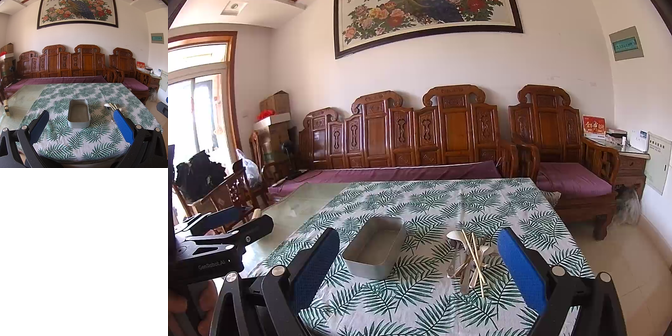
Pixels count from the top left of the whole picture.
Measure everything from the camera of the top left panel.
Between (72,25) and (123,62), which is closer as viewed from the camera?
(72,25)

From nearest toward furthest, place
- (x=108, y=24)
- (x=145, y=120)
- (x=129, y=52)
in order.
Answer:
(x=145, y=120) < (x=108, y=24) < (x=129, y=52)

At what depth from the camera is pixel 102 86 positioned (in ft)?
2.928

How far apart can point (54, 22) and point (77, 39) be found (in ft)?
2.253

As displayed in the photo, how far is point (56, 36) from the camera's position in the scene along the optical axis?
4.590 ft

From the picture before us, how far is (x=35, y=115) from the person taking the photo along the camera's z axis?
44.3 cm

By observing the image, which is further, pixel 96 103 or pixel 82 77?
pixel 82 77

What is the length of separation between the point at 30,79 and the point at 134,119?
1799 millimetres

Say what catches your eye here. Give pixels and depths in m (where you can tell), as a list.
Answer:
- grey rectangular tin (79,113): 0.492 m
- carved wooden sofa (68,67): 1.544 m
- leaf-print cloth (81,139): 0.317 m
- small block (7,107)

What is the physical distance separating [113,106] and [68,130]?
343 mm

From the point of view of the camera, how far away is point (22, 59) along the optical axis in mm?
1440

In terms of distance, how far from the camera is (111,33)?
1.413m

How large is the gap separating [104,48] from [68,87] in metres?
1.212

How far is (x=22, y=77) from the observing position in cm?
150.0

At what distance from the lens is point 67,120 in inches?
14.56

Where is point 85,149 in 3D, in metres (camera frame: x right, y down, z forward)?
(0.009, 0.292, 0.267)

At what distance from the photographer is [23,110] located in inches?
18.44

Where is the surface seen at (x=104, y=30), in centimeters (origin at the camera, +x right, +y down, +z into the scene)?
(44.9, -115.1, 138.7)
